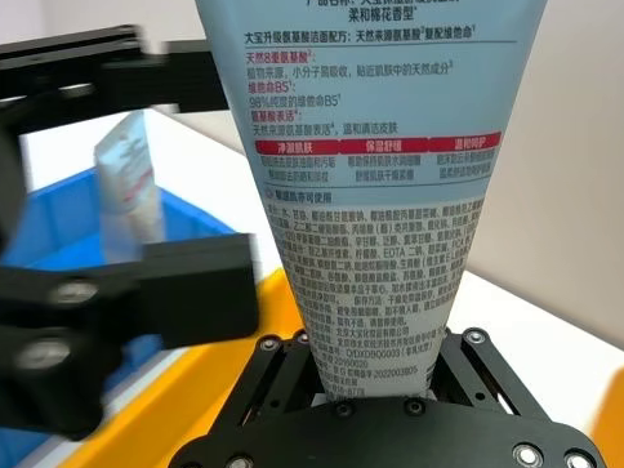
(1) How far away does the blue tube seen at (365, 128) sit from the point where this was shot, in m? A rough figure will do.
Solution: ~0.08 m
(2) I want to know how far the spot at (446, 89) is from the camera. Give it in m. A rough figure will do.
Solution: ~0.08 m
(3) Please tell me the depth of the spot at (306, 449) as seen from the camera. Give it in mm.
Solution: ~111 mm
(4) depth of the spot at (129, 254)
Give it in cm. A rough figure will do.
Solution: ~41 cm
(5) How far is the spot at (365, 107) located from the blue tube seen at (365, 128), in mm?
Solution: ~3 mm
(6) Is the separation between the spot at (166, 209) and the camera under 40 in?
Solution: yes
